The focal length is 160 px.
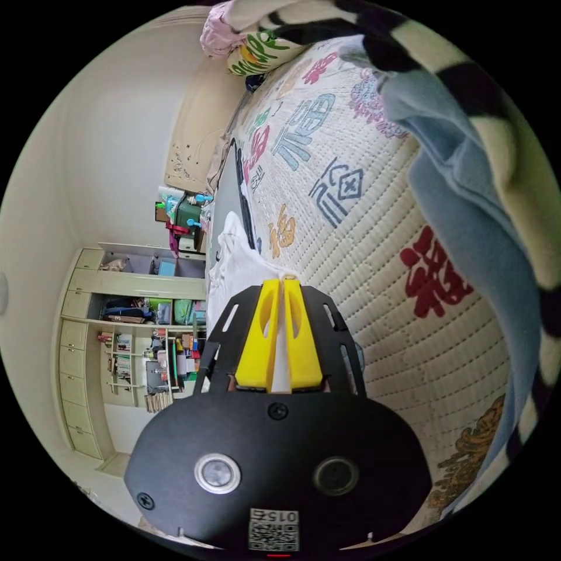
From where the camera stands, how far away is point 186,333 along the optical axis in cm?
427.3

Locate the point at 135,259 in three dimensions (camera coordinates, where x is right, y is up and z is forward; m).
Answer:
(-4.766, 0.893, 4.312)

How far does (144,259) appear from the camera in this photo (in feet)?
14.655

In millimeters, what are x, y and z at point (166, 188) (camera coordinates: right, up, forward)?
(-2608, 2288, 2961)

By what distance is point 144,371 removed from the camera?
365.9 cm

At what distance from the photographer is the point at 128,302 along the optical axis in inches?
147.89

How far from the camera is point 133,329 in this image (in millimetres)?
3595

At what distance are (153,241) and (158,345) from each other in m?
3.129

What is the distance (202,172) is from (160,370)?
5.143 meters

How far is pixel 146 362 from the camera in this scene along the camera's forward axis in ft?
11.983

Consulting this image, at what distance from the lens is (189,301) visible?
15.138 feet

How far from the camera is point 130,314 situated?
138.57 inches

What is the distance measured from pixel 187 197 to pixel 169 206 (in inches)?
18.93

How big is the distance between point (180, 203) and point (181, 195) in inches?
10.18

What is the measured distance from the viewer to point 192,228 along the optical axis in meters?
3.534

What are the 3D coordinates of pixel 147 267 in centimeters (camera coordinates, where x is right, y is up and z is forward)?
(-437.8, 59.9, 454.7)
